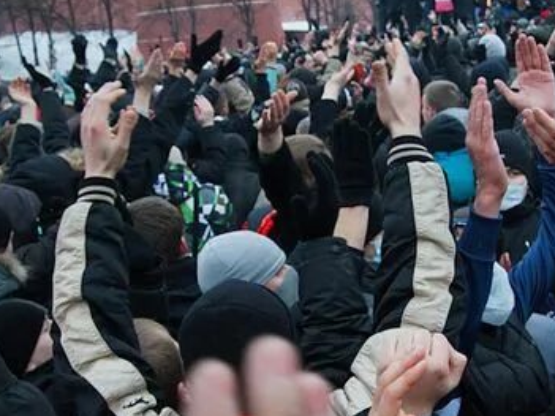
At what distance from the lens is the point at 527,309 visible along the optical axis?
3110 mm

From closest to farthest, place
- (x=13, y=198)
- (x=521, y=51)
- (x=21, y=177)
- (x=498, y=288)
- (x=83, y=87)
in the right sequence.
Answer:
(x=498, y=288), (x=521, y=51), (x=13, y=198), (x=21, y=177), (x=83, y=87)

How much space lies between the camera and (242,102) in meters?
8.71

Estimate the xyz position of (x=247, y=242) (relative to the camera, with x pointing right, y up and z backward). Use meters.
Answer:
(-0.10, -0.12, -3.12)

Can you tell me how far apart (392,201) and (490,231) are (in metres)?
0.32

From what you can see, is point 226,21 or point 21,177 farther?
point 226,21

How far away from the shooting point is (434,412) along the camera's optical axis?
2029 millimetres

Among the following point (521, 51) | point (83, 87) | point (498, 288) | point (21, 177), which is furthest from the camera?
point (83, 87)

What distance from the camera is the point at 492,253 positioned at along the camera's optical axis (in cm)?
253

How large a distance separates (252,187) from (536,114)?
417 cm

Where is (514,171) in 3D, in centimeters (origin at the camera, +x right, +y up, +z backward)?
(111, 17, -429)

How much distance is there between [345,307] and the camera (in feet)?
8.65

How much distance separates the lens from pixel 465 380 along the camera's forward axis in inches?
95.7

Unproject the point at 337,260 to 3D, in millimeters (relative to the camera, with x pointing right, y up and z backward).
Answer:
(182, -158, -2775)

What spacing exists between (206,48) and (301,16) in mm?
45162

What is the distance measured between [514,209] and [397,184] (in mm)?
1954

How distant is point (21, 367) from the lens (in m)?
2.81

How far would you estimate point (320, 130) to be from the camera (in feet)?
20.1

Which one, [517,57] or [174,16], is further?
[174,16]

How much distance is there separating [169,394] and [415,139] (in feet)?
3.21

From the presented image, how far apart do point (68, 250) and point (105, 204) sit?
17 cm

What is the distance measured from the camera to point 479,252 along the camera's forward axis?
8.28 ft

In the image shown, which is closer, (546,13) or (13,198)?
(13,198)
